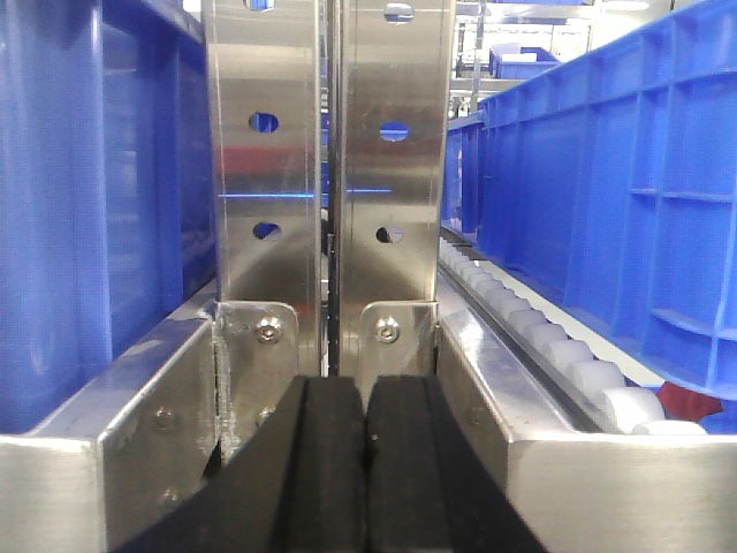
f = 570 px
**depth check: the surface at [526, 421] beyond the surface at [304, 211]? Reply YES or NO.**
NO

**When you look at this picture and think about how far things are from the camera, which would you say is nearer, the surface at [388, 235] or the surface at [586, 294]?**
surface at [388, 235]

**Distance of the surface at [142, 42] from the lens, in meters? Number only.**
0.261

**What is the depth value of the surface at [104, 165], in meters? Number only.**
0.223

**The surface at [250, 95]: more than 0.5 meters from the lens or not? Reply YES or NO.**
NO

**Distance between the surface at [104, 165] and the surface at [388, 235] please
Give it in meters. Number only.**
0.123

